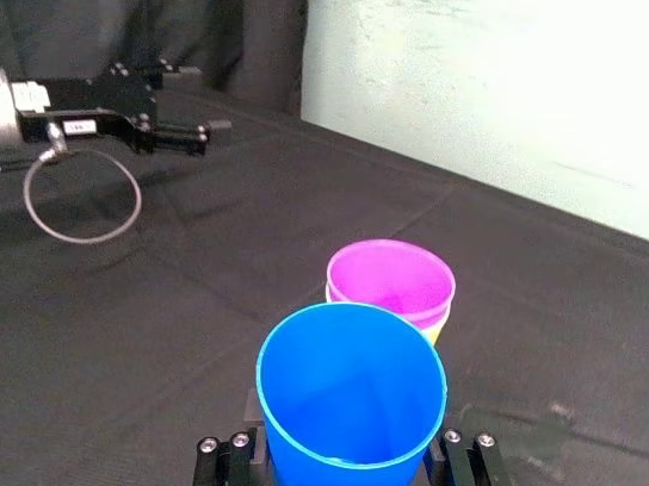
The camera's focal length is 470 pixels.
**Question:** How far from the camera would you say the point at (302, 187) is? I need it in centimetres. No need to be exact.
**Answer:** 52 cm from the camera.

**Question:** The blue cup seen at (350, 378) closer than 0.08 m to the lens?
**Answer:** no

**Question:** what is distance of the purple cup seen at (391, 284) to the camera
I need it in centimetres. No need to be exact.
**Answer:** 27 cm.

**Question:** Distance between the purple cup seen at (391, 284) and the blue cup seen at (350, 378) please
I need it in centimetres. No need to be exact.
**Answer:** ~10 cm

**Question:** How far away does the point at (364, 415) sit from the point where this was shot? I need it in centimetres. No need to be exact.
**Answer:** That's 18 cm.

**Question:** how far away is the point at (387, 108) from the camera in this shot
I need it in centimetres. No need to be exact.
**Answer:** It's about 93 cm away.

